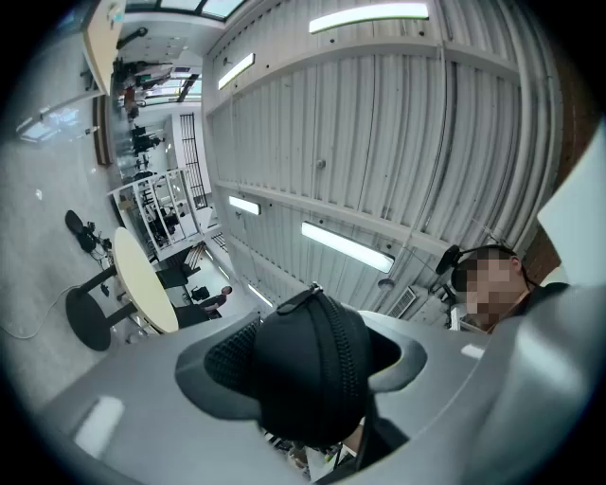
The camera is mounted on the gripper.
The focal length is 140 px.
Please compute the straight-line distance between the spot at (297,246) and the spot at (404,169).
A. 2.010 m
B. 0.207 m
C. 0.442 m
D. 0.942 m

A

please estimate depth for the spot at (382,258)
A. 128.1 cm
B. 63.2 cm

A

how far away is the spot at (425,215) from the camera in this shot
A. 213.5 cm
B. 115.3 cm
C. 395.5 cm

B

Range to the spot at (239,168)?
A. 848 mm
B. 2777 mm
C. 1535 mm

B

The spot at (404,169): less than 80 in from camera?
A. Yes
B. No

A

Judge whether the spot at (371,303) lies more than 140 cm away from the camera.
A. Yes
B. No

A

